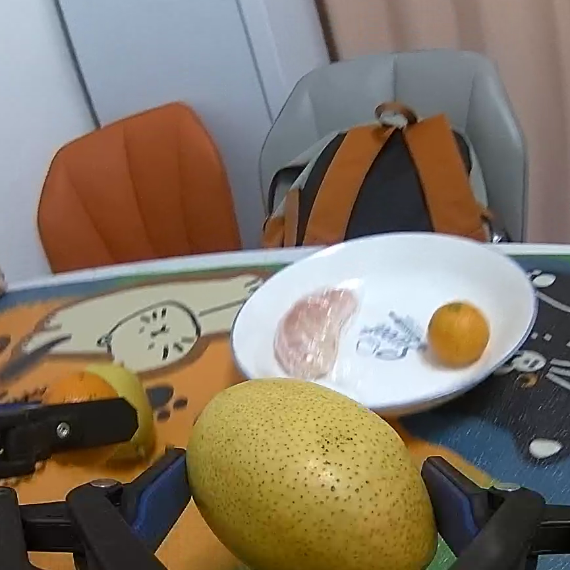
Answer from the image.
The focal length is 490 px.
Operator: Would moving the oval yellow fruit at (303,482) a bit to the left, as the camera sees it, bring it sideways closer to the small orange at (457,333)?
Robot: No.
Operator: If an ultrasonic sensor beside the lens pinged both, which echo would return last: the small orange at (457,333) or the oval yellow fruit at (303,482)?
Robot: The small orange.
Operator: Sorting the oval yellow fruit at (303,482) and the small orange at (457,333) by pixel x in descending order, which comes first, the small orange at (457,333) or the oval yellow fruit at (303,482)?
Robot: The small orange.
